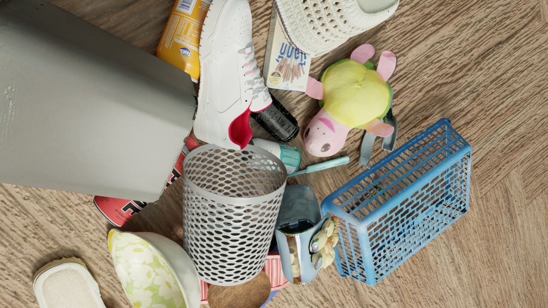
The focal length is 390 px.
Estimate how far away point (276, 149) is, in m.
0.69
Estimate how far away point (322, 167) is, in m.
0.79
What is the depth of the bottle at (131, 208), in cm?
62.1
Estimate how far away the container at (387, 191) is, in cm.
85.2
